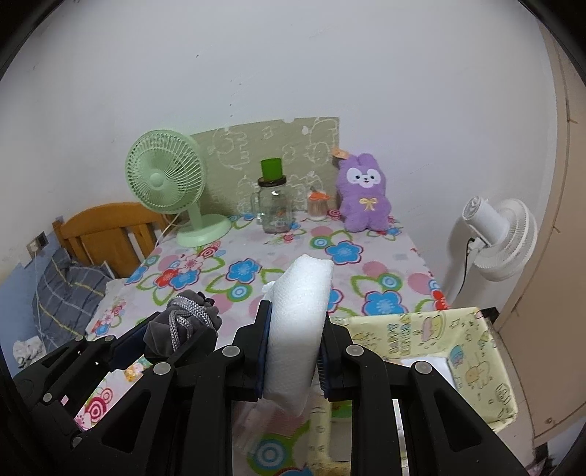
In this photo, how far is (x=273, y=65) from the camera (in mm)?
461

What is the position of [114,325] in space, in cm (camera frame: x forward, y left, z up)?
(34.4, 36.8, -15.5)

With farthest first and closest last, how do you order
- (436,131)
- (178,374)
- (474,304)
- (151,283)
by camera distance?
(474,304) → (436,131) → (151,283) → (178,374)

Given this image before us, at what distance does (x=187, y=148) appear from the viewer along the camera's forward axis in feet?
1.358

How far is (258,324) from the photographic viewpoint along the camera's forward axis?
0.095 m

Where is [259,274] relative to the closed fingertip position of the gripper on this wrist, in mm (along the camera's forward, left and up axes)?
(325, 65, -11)

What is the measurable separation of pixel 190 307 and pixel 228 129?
1.974 ft

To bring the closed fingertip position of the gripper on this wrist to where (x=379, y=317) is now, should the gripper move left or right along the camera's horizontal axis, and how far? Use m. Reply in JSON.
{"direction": "right", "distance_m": 0.091}

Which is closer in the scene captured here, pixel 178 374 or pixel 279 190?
pixel 178 374

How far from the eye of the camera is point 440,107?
0.466 m

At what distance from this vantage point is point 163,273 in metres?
0.485

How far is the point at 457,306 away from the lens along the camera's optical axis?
92.8 centimetres

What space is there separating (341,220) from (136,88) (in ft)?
2.685

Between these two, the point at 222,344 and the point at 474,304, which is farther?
the point at 474,304

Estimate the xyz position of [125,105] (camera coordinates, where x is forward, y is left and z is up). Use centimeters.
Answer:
(49.9, 57.9, 50.7)

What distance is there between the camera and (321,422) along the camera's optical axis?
135mm

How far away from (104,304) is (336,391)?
2.499 feet

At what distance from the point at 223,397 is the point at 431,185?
0.778 m

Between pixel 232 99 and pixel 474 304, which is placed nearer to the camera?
pixel 232 99

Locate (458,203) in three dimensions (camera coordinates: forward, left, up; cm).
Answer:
(62.9, -59.7, 17.0)

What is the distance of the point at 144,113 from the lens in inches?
20.70

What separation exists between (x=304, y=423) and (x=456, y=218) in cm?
81.0

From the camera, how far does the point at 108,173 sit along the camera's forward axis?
25.16 inches

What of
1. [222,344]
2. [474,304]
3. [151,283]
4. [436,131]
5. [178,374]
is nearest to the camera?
[178,374]

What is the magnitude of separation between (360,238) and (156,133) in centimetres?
53.5

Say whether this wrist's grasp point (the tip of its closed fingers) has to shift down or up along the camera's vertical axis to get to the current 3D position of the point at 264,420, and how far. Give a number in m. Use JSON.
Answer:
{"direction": "down", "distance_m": 0.164}

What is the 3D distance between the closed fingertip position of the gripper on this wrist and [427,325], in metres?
0.179
